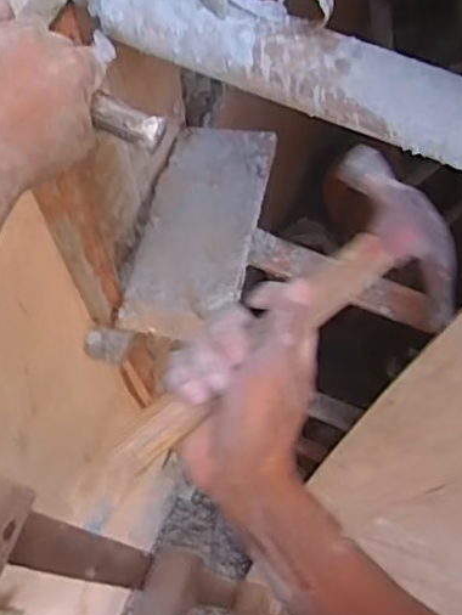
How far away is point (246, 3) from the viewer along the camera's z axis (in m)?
0.60

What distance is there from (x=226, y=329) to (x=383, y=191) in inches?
5.92

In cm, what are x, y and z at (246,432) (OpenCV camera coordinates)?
(0.9, 7.2, 39.7)

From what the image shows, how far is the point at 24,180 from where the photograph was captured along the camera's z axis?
16.04 inches

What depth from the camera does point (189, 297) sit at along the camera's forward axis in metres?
1.04

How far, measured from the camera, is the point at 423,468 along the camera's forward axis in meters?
1.34

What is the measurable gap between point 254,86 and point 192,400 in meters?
0.33

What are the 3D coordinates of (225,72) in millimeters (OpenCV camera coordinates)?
(-5, -215, 621)

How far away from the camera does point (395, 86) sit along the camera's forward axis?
0.58 meters

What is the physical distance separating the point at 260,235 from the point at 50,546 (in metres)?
0.66

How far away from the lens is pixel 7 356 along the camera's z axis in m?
0.87

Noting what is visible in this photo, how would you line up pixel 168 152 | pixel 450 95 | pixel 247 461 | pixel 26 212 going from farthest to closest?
pixel 168 152 > pixel 26 212 > pixel 450 95 > pixel 247 461

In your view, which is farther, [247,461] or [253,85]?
[253,85]

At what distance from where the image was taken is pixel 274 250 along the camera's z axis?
1087 millimetres

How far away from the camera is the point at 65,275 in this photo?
0.94 meters

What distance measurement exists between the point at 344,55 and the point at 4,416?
64.3 cm

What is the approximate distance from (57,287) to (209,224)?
0.869ft

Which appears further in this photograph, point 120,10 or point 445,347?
point 445,347

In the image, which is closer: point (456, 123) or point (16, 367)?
point (456, 123)

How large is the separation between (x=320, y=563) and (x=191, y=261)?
70.7 cm

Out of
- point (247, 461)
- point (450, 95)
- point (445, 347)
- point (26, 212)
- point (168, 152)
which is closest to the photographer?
point (247, 461)

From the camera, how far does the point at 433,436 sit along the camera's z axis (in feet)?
3.88

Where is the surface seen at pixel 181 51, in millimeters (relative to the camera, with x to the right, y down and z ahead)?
(-44, -233, 623)
